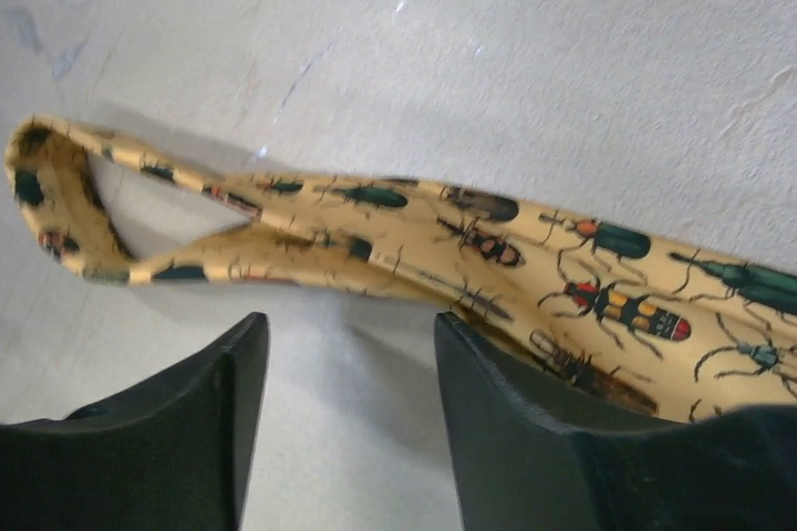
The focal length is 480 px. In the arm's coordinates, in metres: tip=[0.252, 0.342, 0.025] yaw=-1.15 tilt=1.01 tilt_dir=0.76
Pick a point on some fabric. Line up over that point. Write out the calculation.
Fabric: at (671, 326)
Where the gripper would land: (373, 319)
Gap right in the picture ≈ 0.086 m
Gap up in the picture ≈ 0.001 m
Picture right, in the arm's axes = (cos(yaw), sin(yaw)) = (cos(-1.15), sin(-1.15)) = (0.408, -0.913)
Picture up, in the arm's axes = (-sin(yaw), cos(yaw)) = (0.913, 0.408)
Move = gap right × picture right + gap up × picture up = 0.086 × (0.408, -0.913) + 0.001 × (0.913, 0.408) = (0.036, -0.078) m
Goal = tip + move = (0.252, 0.342) + (0.036, -0.078) = (0.288, 0.264) m
Length of the move = √(0.036² + (-0.078)²) = 0.086 m
Lined up before the move (within 0.02 m)? 0.086 ≥ 0.02, so no
